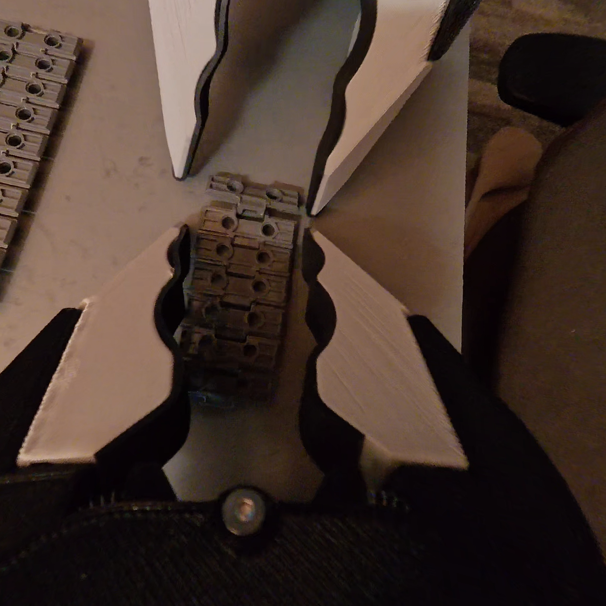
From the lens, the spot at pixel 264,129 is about 16.3 cm away.
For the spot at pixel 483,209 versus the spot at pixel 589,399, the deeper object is the spot at pixel 483,209.
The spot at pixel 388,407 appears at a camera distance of 7.6 cm.
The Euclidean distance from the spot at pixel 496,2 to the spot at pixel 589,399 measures 157.3 cm.
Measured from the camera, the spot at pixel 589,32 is 131.8 cm away.
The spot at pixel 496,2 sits 124.8 cm from the camera.
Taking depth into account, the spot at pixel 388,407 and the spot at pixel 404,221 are 11.6 cm apart.
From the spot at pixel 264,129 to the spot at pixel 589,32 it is 169.6 cm.
